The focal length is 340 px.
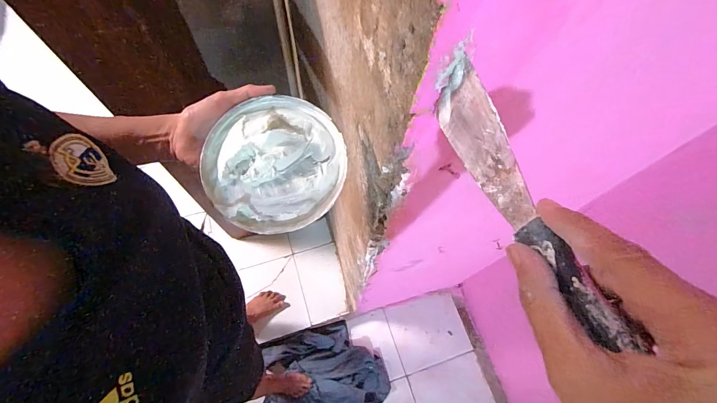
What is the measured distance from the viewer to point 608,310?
0.469 ft

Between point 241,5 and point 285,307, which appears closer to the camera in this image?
point 241,5

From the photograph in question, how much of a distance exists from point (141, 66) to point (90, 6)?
0.381ft

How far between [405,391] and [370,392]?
201 mm

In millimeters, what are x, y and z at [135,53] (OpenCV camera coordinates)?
(-405, -268, 613)

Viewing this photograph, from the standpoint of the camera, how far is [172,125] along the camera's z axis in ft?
1.223

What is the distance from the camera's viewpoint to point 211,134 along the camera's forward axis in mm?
360

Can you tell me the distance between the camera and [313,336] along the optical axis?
4.469ft

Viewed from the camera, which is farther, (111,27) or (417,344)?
(417,344)

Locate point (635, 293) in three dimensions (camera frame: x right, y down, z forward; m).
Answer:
(0.098, 0.032, 0.117)

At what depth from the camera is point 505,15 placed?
182mm

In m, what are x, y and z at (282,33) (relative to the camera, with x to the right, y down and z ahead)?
(-0.148, -0.328, 0.658)

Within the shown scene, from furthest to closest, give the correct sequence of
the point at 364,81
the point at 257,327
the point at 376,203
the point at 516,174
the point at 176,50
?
the point at 257,327, the point at 176,50, the point at 376,203, the point at 364,81, the point at 516,174

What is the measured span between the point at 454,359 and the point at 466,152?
4.553 ft

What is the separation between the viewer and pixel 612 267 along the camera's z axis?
12.5 centimetres

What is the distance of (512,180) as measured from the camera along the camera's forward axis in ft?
0.578

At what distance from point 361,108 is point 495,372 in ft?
4.460

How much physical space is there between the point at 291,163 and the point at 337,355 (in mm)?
1172

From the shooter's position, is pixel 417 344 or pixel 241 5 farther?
pixel 417 344

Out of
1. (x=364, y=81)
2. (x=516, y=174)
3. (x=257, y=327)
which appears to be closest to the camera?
(x=516, y=174)

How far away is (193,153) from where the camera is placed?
37.1 cm

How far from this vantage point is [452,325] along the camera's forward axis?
1.443 meters

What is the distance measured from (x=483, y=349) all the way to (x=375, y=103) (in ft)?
4.487
